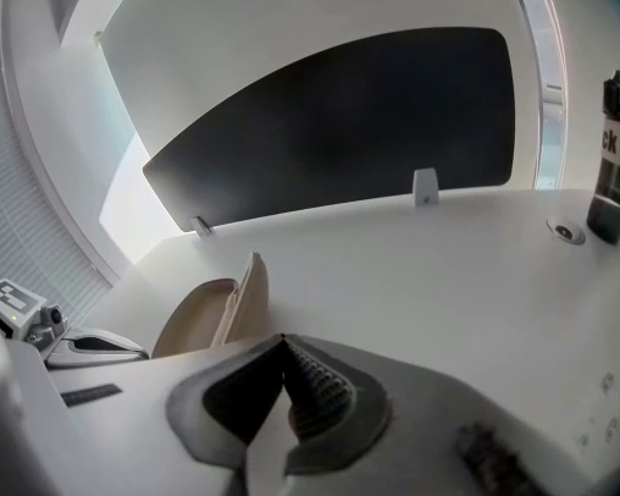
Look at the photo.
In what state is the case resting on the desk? The case is open.
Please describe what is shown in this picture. The picture shows a wide-angle view from above a gripper's jaws, looking across a white desk that holds a tan case and a dark container with a partly visible label, with a dark divider panel mounted along the far edge.
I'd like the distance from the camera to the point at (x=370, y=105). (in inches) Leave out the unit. 8.3
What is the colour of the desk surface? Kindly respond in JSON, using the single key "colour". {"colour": "white"}
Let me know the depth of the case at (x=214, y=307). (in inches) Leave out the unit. 8.1
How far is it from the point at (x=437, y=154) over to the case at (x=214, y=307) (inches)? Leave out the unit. 14.8
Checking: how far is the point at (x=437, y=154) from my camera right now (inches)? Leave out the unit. 9.0
